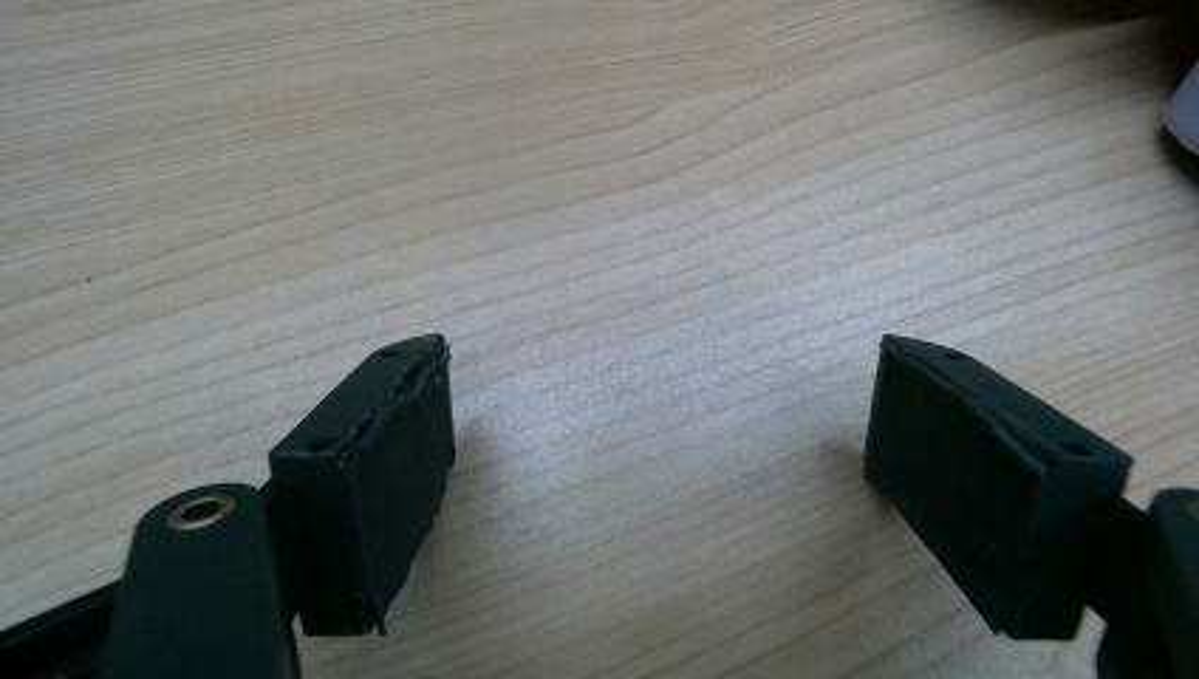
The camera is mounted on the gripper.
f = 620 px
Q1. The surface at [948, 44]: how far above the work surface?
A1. about 0.0 inches

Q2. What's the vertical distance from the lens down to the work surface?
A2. about 4.1 inches

